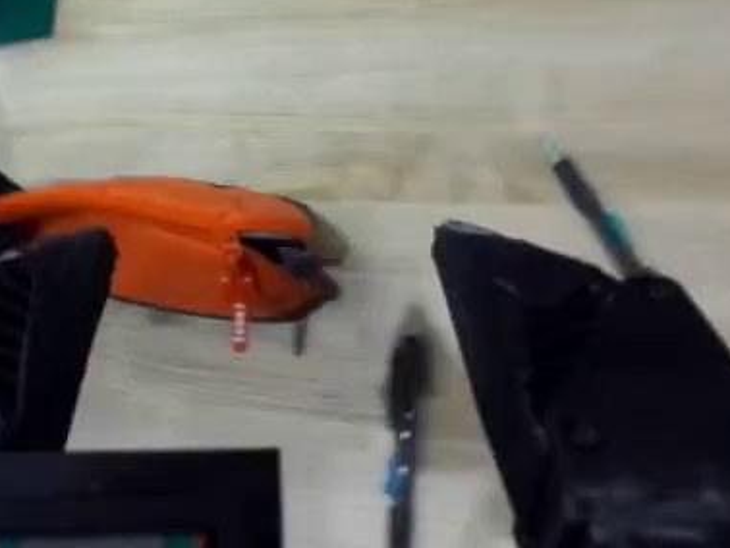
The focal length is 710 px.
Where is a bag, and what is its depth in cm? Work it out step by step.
Position in the image: (157, 240)
Opposite edges: (57, 182), (323, 302)
Apparent size = √((323 - 57)² + (302 - 182)²) = 292 px
Real size ≈ 18.0 cm
Depth = focal length × real size / apparent size = 710 × 18.0 / 292 = 43.8 cm
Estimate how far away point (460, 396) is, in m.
0.400
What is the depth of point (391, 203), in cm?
44.7
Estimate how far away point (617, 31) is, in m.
0.427
